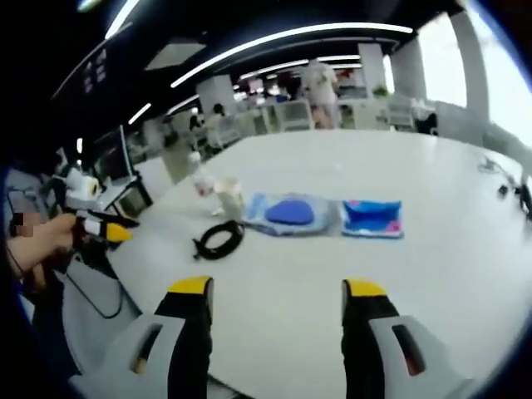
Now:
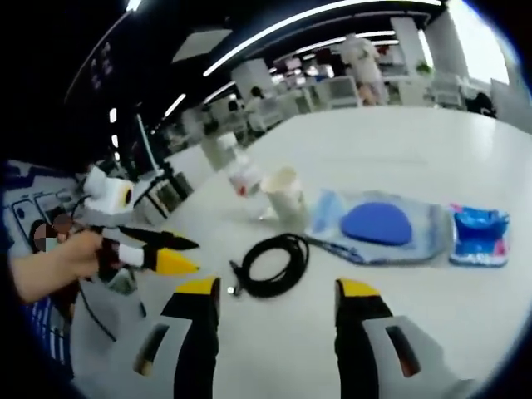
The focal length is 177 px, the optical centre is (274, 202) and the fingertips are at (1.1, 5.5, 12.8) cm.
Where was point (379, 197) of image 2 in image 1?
[294, 197]
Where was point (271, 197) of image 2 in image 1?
[219, 196]
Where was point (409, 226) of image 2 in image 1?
[312, 213]
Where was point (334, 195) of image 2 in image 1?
[264, 196]
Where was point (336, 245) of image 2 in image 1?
[260, 225]
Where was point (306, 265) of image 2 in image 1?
[242, 238]
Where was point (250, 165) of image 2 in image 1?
[208, 174]
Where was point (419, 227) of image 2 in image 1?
[318, 213]
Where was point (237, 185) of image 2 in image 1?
[199, 188]
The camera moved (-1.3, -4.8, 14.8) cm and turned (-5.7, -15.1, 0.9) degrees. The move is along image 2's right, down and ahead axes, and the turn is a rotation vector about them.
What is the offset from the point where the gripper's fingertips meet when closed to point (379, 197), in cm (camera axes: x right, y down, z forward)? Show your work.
In image 1: (294, 197)
Lens distortion: too large to triangulate
Depth by eye ≈ 25.5 cm
Right of the camera ≈ 17.4 cm
Down from the camera ≈ -0.9 cm
From the fingertips = (right, down, depth) - fingertips = (17.4, -0.9, 25.5) - (1.1, 5.5, 12.8) = (16.3, -6.4, 12.7) cm
Between the fingers? no
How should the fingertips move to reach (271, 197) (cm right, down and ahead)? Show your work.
In image 1: (219, 196)
Lens distortion: small
Corrected for the turn = (219, 196) rotated by (5.7, 15.1, -0.9) degrees = (267, 179)
Shift in y = 179 - 197 = -18 px
Pixels from centre = 179 - 202 = -23 px
Depth = (focal length · move down - pixels from centre · move ahead) / shift = (177 · (-4.8) - (-23) · 14.8) / (-18) = (-849.6 - (-340.4)) / (-18) = -509.2 / (-18) = 28.3 cm
Right of the camera = (x - centre x) · depth / focal length = (271 - 274) · 28.3 / 177 = -0.5 cm
Down from the camera = (y - centre y) · depth / focal length = (197 - 202) · 28.3 / 177 = -0.8 cm
From the fingertips = (right, down, depth) - fingertips = (-0.5, -0.8, 28.3) - (1.1, 5.5, 12.8) = (-1.6, -6.3, 15.5) cm
Between the fingers? no
